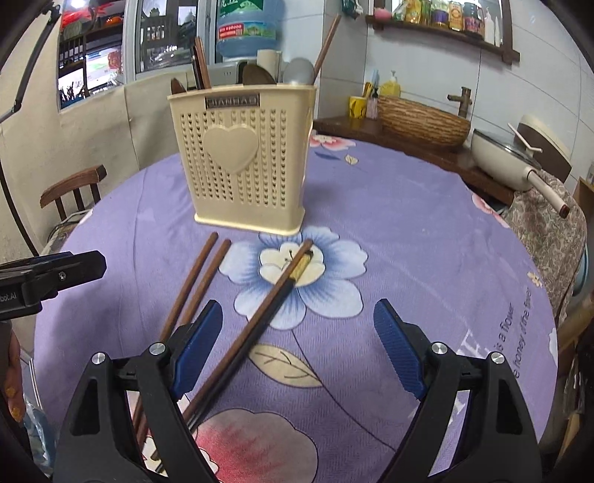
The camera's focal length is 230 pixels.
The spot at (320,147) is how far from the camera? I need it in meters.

The spot at (320,147) sits about 0.497 m away.

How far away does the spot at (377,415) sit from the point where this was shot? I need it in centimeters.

That's 11.0 cm.

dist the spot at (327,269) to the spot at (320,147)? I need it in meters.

Somewhere around 0.371 m.

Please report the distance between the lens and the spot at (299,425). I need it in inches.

I'd say 4.3 in.

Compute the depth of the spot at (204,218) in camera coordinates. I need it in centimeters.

I'd estimate 26.4 cm.

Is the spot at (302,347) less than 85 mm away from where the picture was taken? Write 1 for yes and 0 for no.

0

